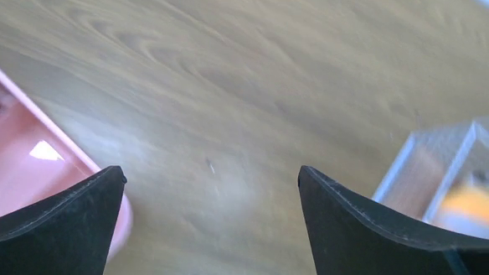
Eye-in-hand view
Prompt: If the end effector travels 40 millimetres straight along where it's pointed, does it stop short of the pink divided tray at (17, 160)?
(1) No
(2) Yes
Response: 2

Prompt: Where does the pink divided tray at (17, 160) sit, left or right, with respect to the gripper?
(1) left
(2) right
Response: 1

